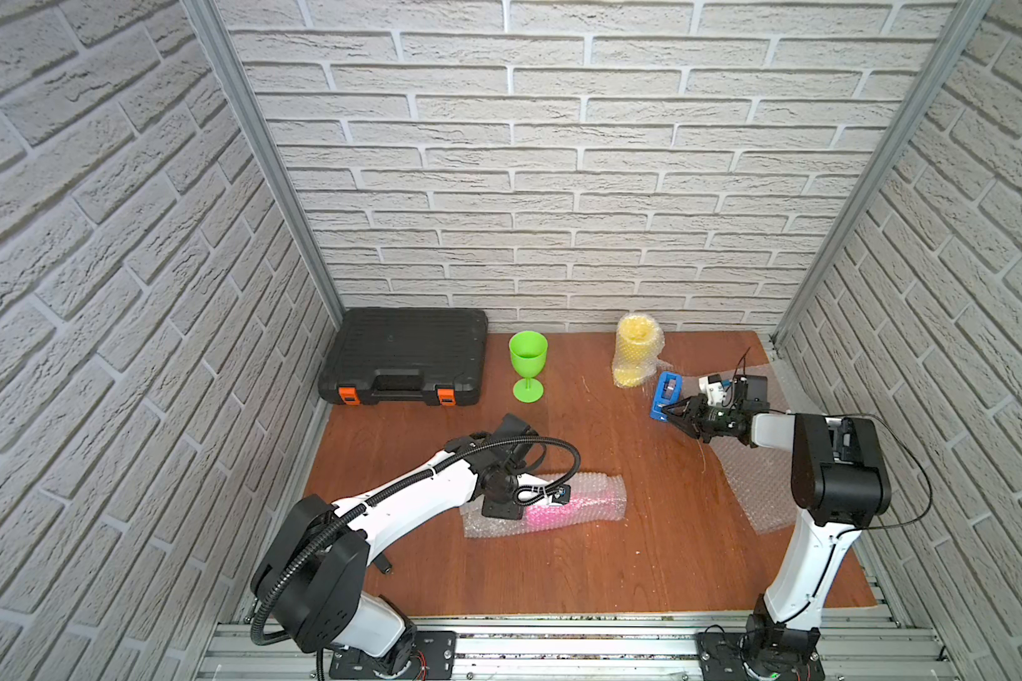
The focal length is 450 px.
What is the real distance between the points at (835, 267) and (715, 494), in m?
0.602
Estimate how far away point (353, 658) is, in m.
0.746
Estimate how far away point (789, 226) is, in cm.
102.1
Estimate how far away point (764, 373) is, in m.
1.151
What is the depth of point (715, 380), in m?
0.984
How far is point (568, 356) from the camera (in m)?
1.198
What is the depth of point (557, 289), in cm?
115.9
